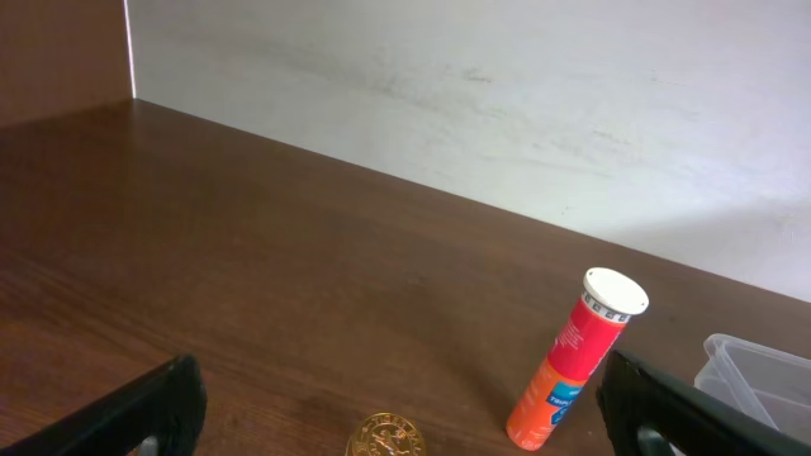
The gold lid @ (387, 436) sits 19 cm from the gripper's fingertips.
Measured from the fingertips in the gripper frame, the container @ (748, 388) lies 20 cm right, 11 cm down and 10 cm forward.
The gap from the gripper tips to the white cap @ (612, 289) is around 16 cm.
